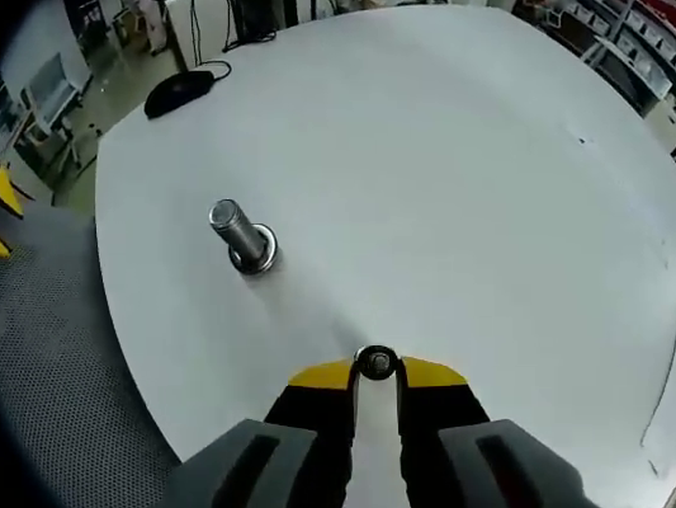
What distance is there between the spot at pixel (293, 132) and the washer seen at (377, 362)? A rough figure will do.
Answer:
22 centimetres
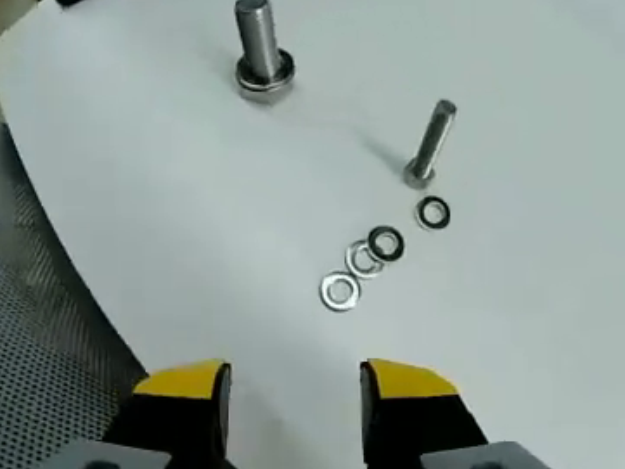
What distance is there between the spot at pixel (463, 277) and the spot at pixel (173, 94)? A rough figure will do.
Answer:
21 centimetres
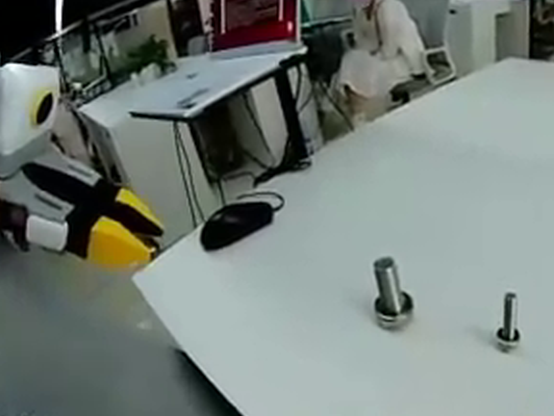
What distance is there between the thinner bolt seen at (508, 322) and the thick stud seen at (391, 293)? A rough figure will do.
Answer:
10 centimetres
